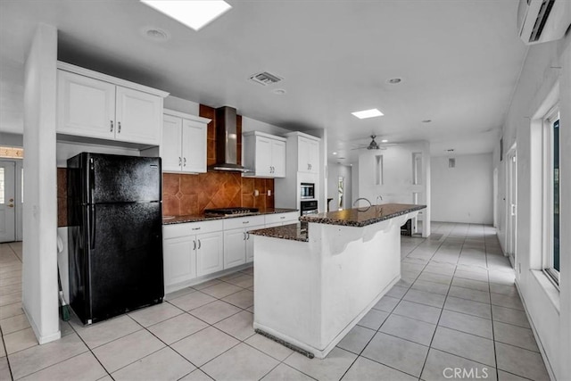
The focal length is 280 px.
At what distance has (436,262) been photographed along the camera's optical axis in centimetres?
480

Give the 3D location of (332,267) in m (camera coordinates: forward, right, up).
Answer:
(2.21, 0.37, -0.60)

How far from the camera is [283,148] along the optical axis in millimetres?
5379

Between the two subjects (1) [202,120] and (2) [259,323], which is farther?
(1) [202,120]

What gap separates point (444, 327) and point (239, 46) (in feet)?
10.5

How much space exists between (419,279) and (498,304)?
96cm

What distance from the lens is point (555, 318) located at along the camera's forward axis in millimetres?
1816

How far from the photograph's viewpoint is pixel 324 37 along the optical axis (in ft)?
8.00

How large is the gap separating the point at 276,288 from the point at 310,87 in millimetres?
2553

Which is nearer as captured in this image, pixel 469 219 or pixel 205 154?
pixel 205 154

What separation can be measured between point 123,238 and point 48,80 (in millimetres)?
1491

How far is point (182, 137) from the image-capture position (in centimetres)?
382

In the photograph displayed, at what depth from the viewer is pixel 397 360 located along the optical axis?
81.0 inches

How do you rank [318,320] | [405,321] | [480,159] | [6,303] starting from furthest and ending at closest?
[480,159] > [6,303] > [405,321] > [318,320]

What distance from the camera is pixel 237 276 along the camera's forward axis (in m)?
4.09

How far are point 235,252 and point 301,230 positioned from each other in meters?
1.99

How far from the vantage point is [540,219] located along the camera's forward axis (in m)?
2.56

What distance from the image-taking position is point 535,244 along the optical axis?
2.58m

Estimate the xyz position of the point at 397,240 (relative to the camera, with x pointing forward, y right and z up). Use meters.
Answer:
(3.81, 1.52, -0.68)

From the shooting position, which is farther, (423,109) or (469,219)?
(469,219)

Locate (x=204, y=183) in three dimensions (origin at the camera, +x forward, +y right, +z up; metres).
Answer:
(4.41, -1.27, 0.11)

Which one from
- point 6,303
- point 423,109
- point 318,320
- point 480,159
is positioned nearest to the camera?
point 318,320

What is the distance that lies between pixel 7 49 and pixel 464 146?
995cm
